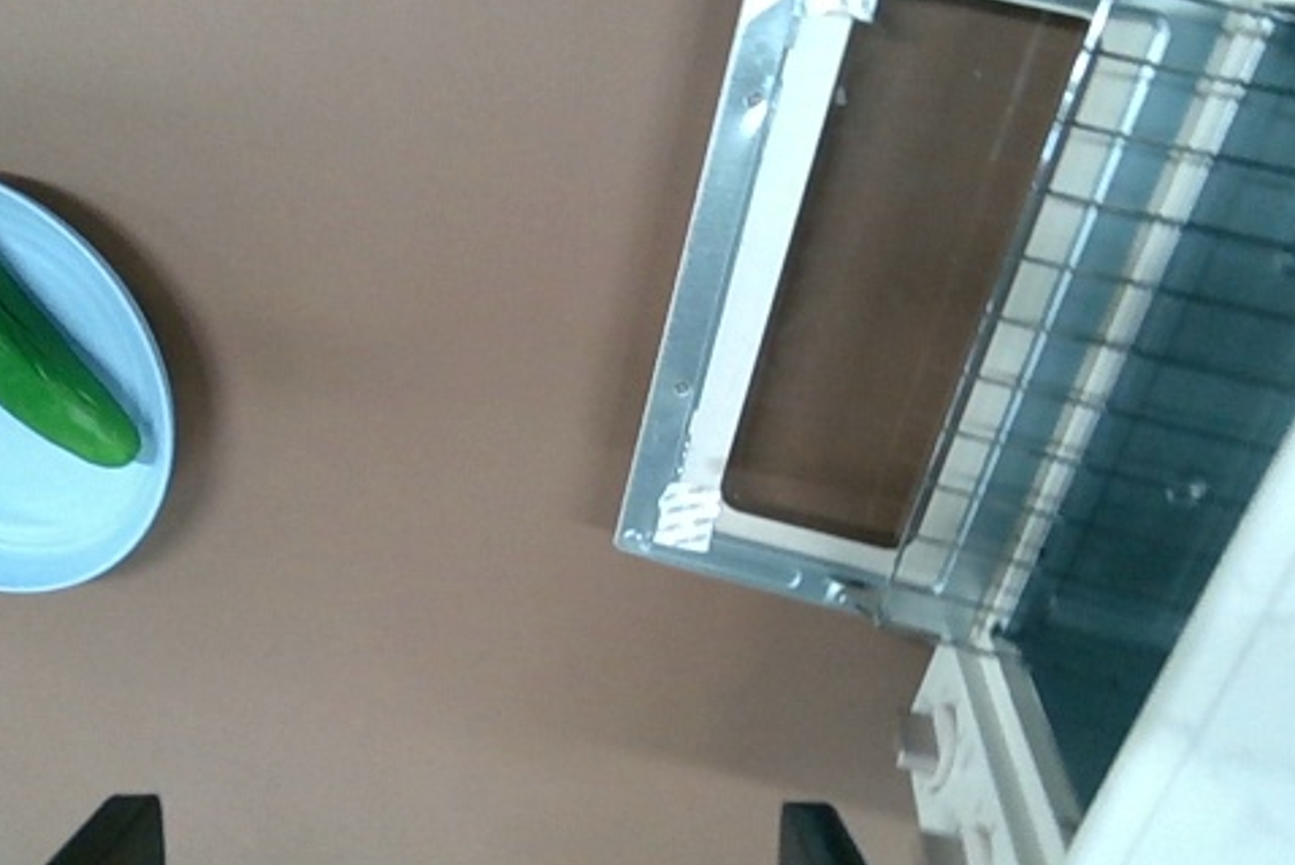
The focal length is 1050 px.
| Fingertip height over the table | 341 millimeters. |
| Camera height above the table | 461 millimeters. |
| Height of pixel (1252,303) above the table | 53 millimeters. |
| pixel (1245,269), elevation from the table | 53 millimeters. |
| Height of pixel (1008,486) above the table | 47 millimeters. |
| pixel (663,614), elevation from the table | 0 millimeters. |
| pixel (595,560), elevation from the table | 0 millimeters. |
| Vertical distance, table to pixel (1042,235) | 42 millimeters. |
